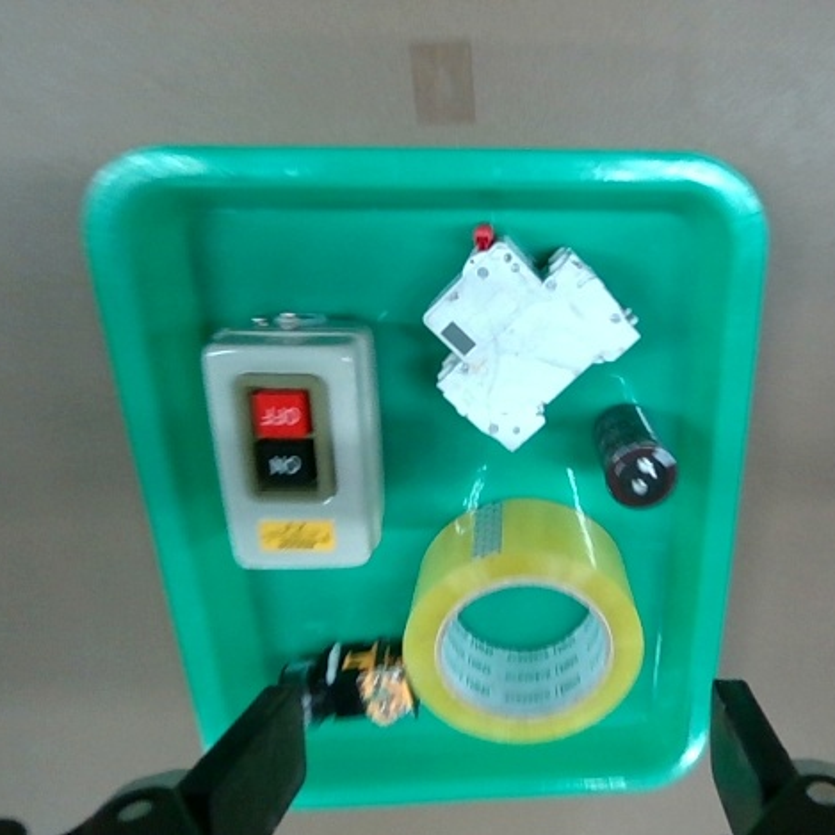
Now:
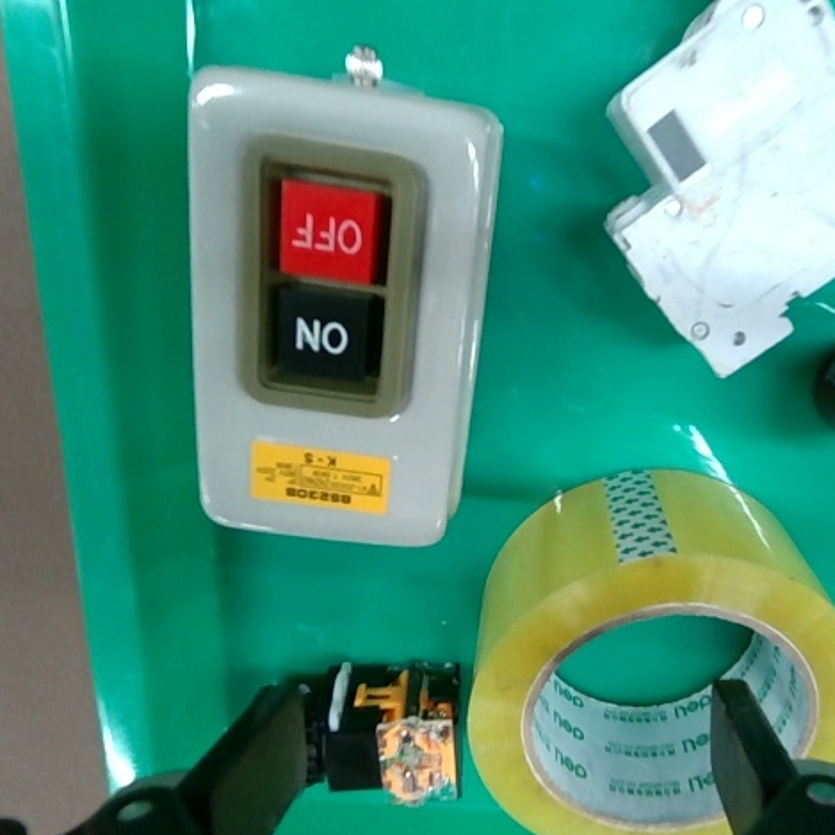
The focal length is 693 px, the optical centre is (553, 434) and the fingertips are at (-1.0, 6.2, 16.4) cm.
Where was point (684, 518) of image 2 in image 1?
[513, 531]
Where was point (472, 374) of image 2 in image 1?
[375, 467]
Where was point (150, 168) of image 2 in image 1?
[183, 380]
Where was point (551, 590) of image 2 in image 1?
[435, 582]
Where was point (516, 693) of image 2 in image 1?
[427, 646]
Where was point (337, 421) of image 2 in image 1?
[300, 506]
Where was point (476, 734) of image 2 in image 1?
[411, 674]
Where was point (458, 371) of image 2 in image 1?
[360, 471]
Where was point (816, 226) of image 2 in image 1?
[544, 366]
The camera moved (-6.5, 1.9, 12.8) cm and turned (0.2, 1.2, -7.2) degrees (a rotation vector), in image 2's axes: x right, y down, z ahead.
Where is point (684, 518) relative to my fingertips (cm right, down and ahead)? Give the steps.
Same point in image 1: (513, 531)
Lens distortion: small
Corrected for the turn = (513, 531) rotated by (-0.2, -1.2, 7.2) degrees = (486, 527)
Parallax in x = 486 - 684 = -198 px
Pixels from centre = 486 - 553 = -67 px
Depth = (focal length · move right - pixels from centre · move ahead) / parallax = (693 · (-6.5) - (-67) · 12.8) / (-198) = (-4504.5 - (-857.6)) / (-198) = -3646.9 / (-198) = 18.4 cm
Right of the camera = (x - centre x) · depth / focal length = (684 - 553) · 18.4 / 693 = 3.5 cm
Down from the camera = (y - centre y) · depth / focal length = (518 - 434) · 18.4 / 693 = 2.2 cm
From the fingertips = (right, down, depth) - fingertips = (3.5, 2.2, 18.4) - (-1.0, 6.2, 16.4) = (4.5, -4.0, 2.0) cm
Between the fingers? no
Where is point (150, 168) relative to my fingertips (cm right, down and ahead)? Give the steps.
Same point in image 1: (183, 380)
Lens distortion: small
Corrected for the turn = (183, 380) rotated by (-0.2, -1.2, 7.2) degrees = (174, 334)
Parallax in y = 334 - 168 = 166 px
Pixels from centre = 334 - 434 = -100 px
Depth = (focal length · move down - pixels from centre · move ahead) / parallax = (693 · 1.9 - (-100) · 12.8) / 166 = (1316.7 - (-1280)) / 166 = 2596.7 / 166 = 15.6 cm
Right of the camera ≈ -9.2 cm
Down from the camera ≈ -6.1 cm
From the fingertips = (right, down, depth) - fingertips = (-9.2, -6.1, 15.6) - (-1.0, 6.2, 16.4) = (-8.2, -12.3, -0.8) cm
Between the fingers? no
